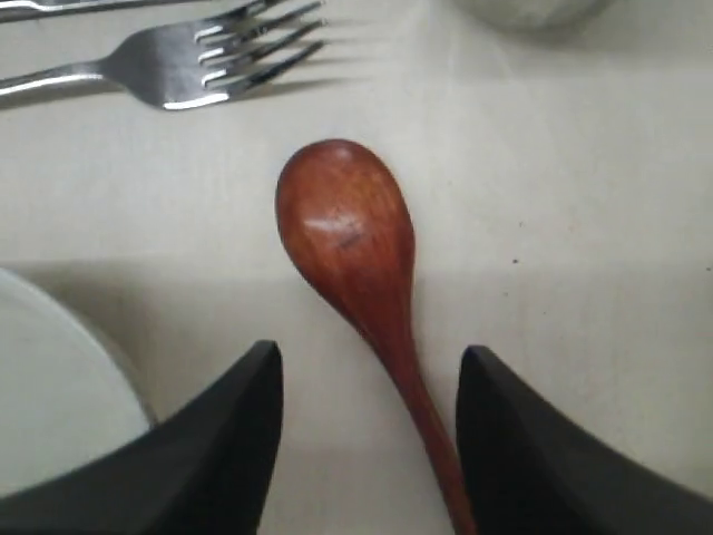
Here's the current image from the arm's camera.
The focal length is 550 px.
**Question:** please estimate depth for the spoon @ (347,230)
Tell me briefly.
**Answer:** Depth: 0.154 m.

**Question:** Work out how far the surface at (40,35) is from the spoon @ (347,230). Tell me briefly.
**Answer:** Around 0.113 m.

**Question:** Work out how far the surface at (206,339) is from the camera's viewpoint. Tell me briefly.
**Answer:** Close to 0.172 m.

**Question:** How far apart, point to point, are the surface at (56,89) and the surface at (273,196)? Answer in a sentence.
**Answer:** It's about 0.074 m.

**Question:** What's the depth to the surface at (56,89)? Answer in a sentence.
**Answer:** That's 0.171 m.

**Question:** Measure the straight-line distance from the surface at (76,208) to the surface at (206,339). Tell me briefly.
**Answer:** About 0.057 m, straight-line.

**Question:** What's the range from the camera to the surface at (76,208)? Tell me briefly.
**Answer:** Depth: 0.172 m.

